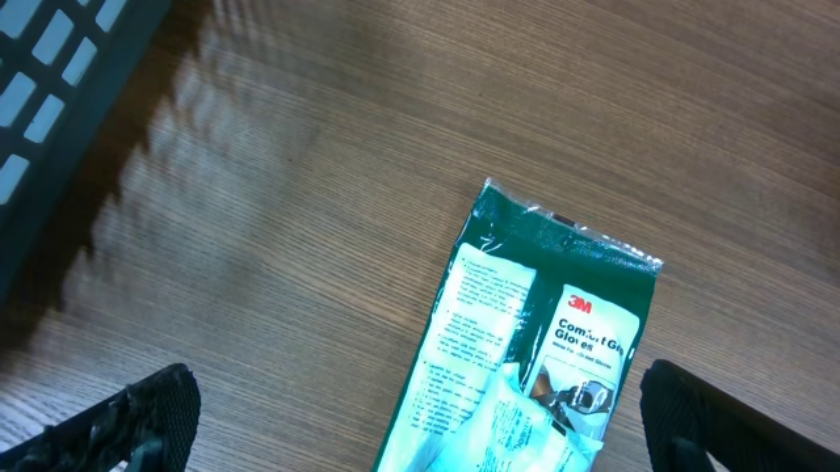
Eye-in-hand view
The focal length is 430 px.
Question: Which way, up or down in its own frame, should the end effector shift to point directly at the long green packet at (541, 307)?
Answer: down

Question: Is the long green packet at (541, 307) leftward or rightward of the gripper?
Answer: right

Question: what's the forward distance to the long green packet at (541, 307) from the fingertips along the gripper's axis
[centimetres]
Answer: 15.1 centimetres

